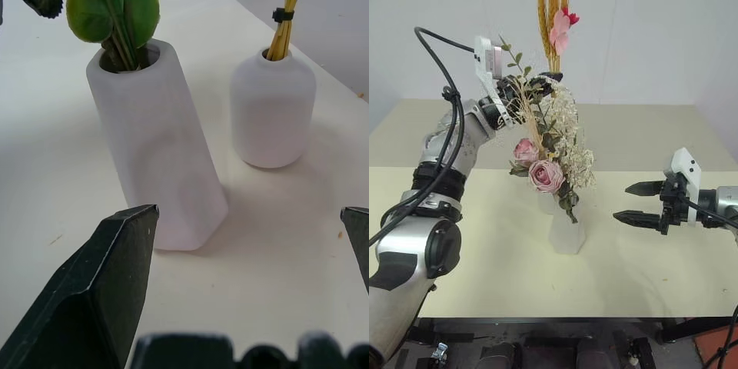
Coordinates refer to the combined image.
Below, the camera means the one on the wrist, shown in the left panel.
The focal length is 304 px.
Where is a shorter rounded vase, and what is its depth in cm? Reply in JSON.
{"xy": [272, 107], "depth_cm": 23.4}
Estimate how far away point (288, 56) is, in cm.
22.7
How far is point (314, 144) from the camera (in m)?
0.302
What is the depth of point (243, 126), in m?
0.256
